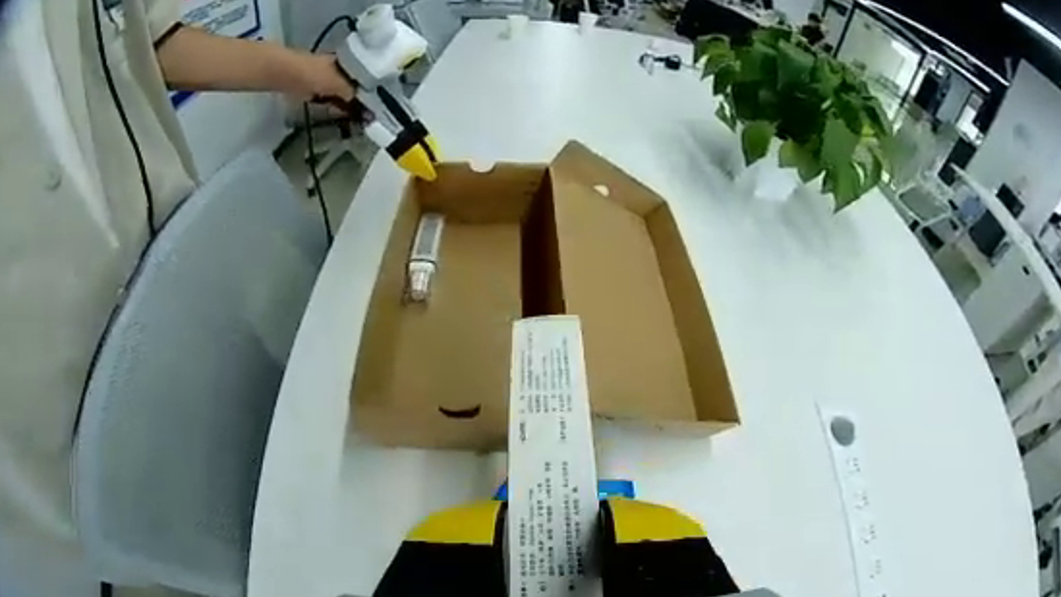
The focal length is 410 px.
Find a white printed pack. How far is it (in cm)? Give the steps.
Location: (551, 464)
Edges: (508, 479), (595, 475)
Apparent size = √((595 − 508)² + (479 − 475)²) = 87 px
Real size ≈ 2.7 cm
Distance = focal length × real size / apparent size = 410 × 2.7 / 87 = 12.7 cm
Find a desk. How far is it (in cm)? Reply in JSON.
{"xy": [841, 331], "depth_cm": 46.0}
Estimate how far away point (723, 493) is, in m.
0.321
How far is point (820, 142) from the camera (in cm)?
45.3
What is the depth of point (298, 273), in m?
0.409
